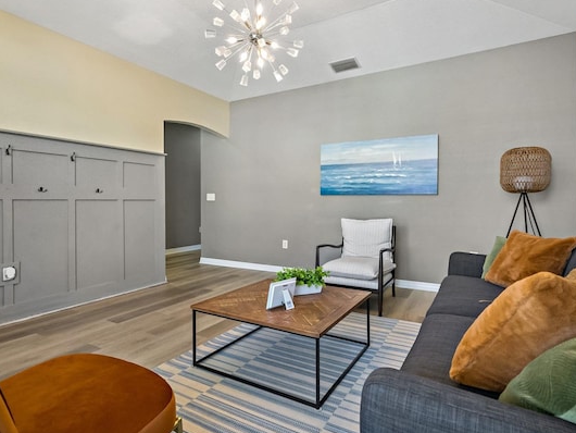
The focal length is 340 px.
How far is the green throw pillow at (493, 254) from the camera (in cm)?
267.2
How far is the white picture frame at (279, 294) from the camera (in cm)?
219.4
